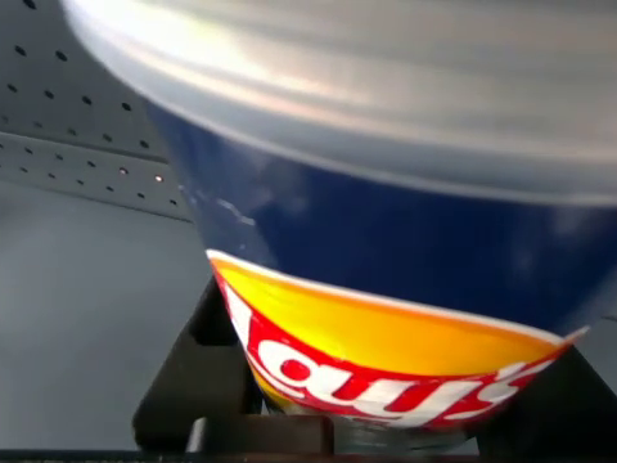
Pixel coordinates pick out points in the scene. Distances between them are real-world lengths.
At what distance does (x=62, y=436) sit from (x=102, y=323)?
0.066 m

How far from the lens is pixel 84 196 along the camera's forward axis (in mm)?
327

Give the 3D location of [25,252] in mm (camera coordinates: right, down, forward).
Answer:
(-209, 16, 317)

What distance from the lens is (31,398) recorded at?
250mm

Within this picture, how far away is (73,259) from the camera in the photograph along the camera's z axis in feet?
1.006

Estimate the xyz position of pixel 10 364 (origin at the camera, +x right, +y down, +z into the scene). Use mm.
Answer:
(-184, 82, 266)

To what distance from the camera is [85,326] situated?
10.78 inches

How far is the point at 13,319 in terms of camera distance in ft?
0.939

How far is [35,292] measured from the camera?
29.6 centimetres

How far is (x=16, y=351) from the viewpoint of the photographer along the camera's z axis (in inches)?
10.67

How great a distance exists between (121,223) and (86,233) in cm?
2.7

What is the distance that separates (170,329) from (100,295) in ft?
0.201

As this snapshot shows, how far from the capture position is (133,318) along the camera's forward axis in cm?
27.2

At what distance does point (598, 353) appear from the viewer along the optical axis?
222 mm

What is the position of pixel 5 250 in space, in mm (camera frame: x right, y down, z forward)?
(-226, 14, 322)

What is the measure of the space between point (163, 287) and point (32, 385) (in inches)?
3.60

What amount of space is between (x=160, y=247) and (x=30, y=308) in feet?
0.305

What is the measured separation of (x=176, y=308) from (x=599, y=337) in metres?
0.251
